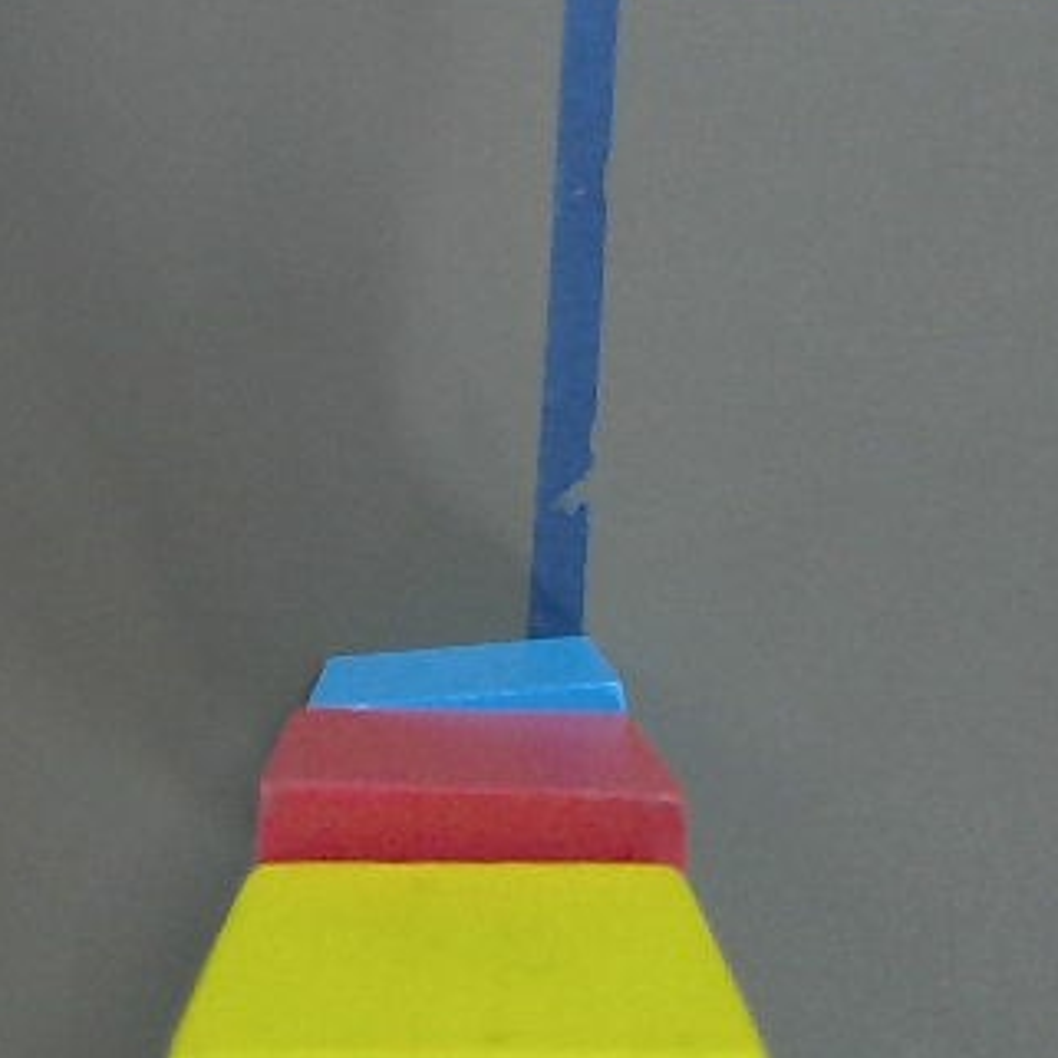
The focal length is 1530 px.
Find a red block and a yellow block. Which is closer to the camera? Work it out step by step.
Red block: at (364, 786), depth ≈ 19.1 cm
Yellow block: at (364, 987), depth ≈ 15.0 cm
Compare the depths: 15.0 < 19.1
Answer: yellow block
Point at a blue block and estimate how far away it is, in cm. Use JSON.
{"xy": [525, 674], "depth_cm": 25.1}
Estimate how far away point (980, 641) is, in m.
0.277
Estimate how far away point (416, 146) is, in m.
0.285
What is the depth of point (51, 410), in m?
0.285
